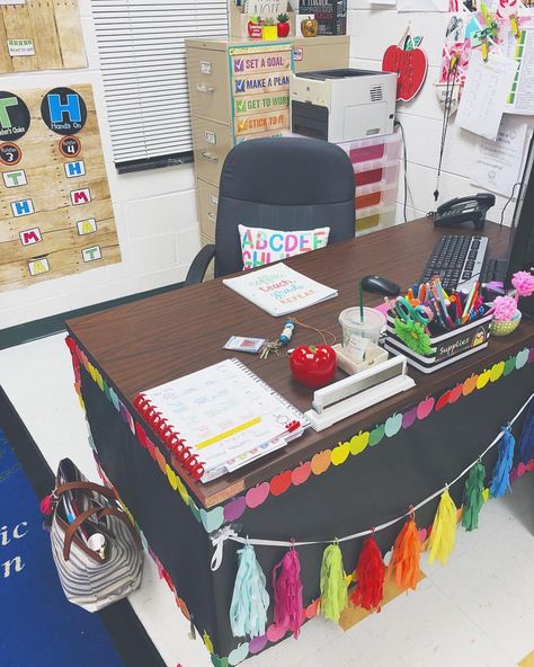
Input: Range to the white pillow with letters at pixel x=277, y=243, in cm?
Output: 284.5 cm
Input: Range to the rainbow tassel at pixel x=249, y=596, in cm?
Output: 199.9 cm
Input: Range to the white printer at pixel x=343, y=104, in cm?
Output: 338.1 cm
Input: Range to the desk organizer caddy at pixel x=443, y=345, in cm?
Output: 206.9 cm
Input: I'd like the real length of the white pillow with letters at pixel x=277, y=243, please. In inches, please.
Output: 11.3 in
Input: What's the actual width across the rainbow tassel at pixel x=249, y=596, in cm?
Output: 8.4 cm
